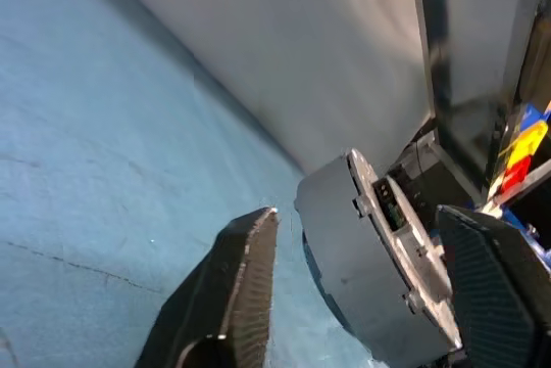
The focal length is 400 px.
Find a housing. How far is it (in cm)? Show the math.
Pixel: (370, 262)
Edge pixels: (317, 170), (436, 358)
Size in the image = √((436 − 317)² + (358 − 170)²) = 222 px
Actual size ≈ 7.2 cm
Depth = focal length × actual size / size in the image = 400 × 7.2 / 222 = 13.0 cm
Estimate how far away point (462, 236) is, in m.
0.089
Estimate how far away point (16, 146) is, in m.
0.166
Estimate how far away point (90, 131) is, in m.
0.226
